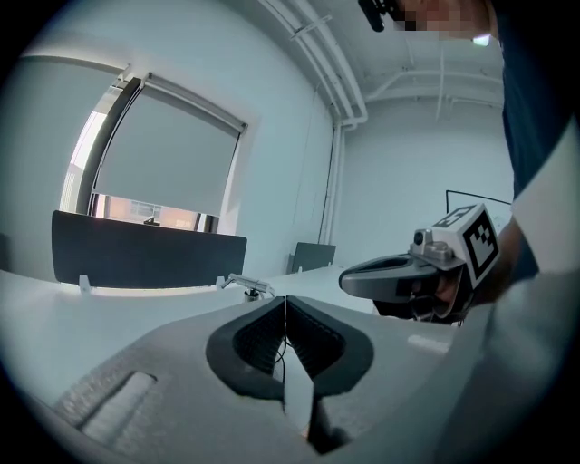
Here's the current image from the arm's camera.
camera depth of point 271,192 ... 90 cm
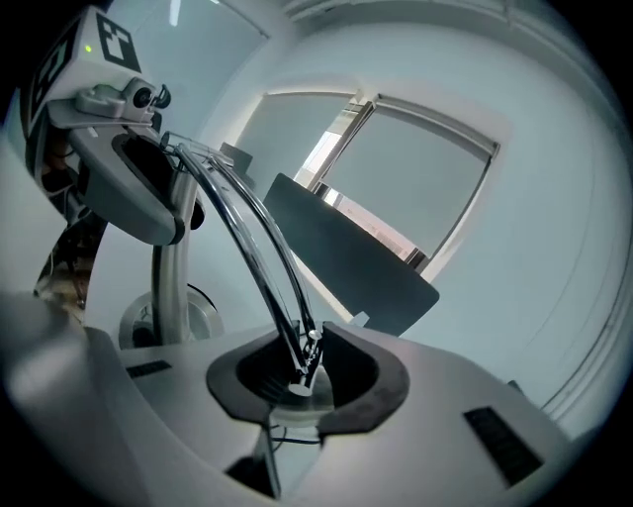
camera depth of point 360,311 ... 45 cm
